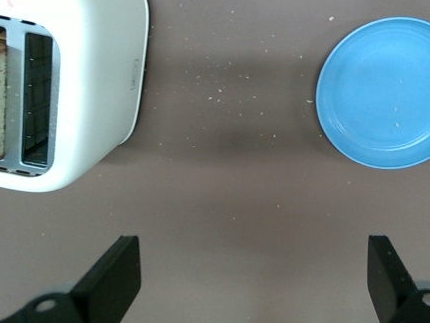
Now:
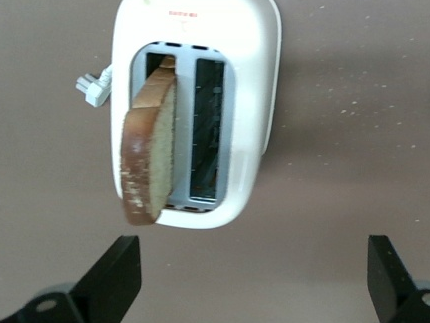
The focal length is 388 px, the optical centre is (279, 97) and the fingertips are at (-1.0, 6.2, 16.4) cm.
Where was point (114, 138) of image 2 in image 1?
out of view
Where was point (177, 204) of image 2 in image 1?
[9, 167]
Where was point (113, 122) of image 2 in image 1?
out of view
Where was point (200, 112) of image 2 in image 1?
[40, 83]
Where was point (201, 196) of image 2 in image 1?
[35, 161]
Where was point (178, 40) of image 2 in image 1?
[6, 13]
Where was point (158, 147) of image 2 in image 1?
out of view
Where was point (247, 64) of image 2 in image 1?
[73, 42]
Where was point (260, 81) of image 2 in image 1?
[90, 59]
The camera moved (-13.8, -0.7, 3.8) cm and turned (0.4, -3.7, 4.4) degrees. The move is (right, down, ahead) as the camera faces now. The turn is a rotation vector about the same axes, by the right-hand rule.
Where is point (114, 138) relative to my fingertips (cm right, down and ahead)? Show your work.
Same point in image 1: out of view, so can't triangulate
Estimated depth ≈ 33.6 cm
Right of the camera = (x − centre x) × depth / focal length = (114 − 279) × 33.6 / 388 = -14.3 cm
Down from the camera = (y − centre y) × depth / focal length = (138 − 97) × 33.6 / 388 = 3.6 cm
From the fingertips = (right, down, depth) − fingertips = (-14.3, 3.6, 33.6) − (-1.0, 6.2, 16.4) = (-13.3, -2.6, 17.2) cm
Between the fingers? no
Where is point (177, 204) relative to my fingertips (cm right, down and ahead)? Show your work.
Same point in image 1: (9, 167)
Lens distortion: small
Corrected for the turn = (9, 167) rotated by (-0.4, 3.7, -4.4) degrees = (50, 186)
Disparity in x = 50 − 177 = -127 px
Pixels from centre = 50 − 279 = -229 px
Depth = (focal length × move right − pixels from centre × move ahead) / disparity = (388 × (-13.8) − (-229) × 3.8) / (-127) = (-5354.4 − (-870.2)) / (-127) = -4484.2 / (-127) = 35.3 cm
Right of the camera = (x − centre x) × depth / focal length = (177 − 279) × 35.3 / 388 = -9.3 cm
Down from the camera = (y − centre y) × depth / focal length = (204 − 97) × 35.3 / 388 = 9.7 cm
From the fingertips = (right, down, depth) − fingertips = (-9.3, 9.7, 35.3) − (-1.0, 6.2, 16.4) = (-8.3, 3.5, 18.9) cm
Between the fingers? no
